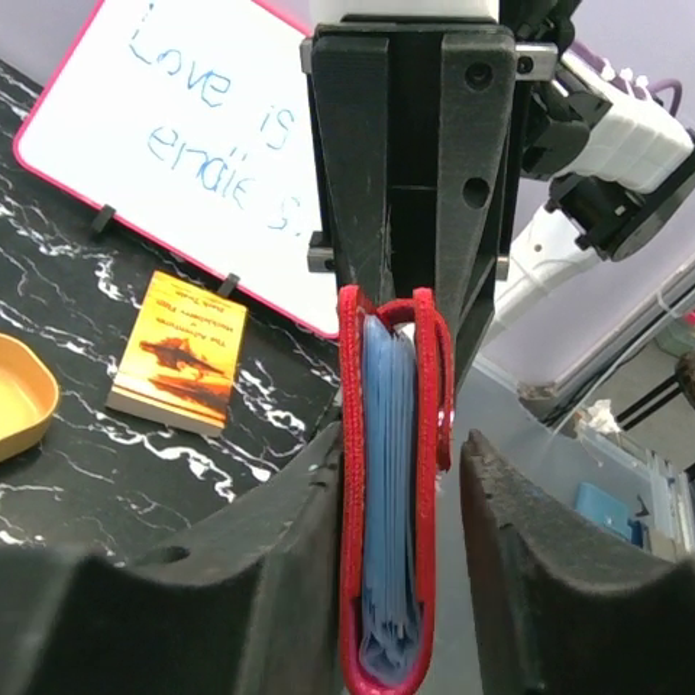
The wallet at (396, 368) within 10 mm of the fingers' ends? No
